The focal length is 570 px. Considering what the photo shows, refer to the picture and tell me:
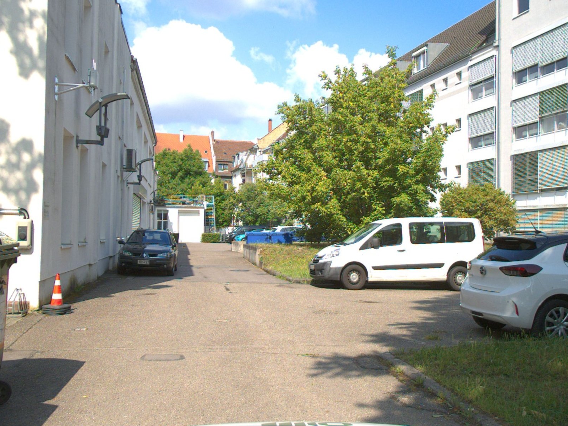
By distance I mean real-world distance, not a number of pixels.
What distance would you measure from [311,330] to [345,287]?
7.29 m

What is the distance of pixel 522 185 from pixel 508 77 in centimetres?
636

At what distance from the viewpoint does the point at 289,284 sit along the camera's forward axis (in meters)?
16.2

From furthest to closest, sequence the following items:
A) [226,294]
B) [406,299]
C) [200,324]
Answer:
[226,294], [406,299], [200,324]

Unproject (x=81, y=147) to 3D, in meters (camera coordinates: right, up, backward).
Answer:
(-4.62, 1.41, -12.99)

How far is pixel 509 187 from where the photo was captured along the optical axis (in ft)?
113

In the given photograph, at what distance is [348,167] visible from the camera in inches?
1041

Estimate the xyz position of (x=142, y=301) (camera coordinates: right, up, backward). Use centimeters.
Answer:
(-285, -171, -1153)

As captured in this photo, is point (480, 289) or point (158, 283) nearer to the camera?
point (480, 289)

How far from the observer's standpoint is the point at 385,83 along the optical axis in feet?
82.1

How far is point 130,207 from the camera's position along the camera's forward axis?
28152 mm

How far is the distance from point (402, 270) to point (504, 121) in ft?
73.9

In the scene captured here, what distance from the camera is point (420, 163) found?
23.3m

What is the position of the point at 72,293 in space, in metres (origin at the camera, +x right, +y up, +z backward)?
(-4.42, -1.60, -11.94)

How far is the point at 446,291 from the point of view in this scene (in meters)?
14.2

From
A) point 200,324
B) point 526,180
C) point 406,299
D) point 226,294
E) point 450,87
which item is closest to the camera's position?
point 200,324

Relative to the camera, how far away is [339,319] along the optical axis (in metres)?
9.11

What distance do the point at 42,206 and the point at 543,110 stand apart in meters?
28.8

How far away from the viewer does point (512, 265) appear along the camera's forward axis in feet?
25.4

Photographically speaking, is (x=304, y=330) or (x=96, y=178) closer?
(x=304, y=330)

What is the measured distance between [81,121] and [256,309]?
240 inches

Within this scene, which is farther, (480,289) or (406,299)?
(406,299)

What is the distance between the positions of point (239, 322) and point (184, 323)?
2.71 ft
